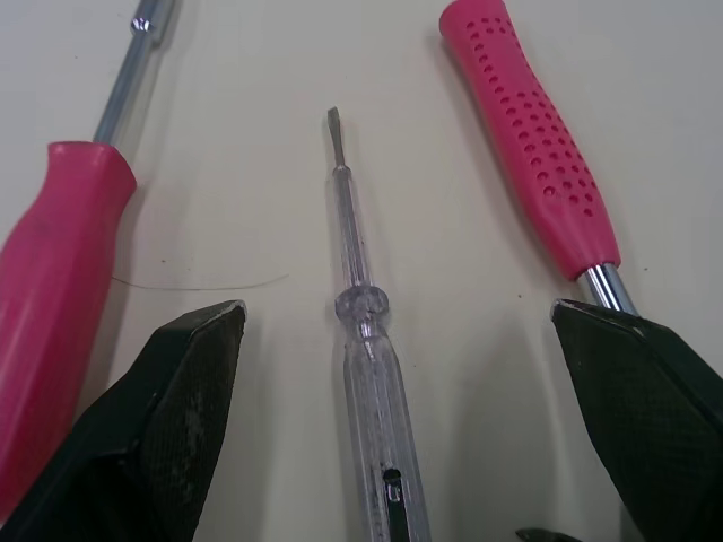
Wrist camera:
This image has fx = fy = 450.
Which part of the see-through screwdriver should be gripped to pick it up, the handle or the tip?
Handle
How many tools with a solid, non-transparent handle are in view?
Two
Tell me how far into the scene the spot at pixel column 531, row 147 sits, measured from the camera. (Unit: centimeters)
12.4
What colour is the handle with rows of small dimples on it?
Pink
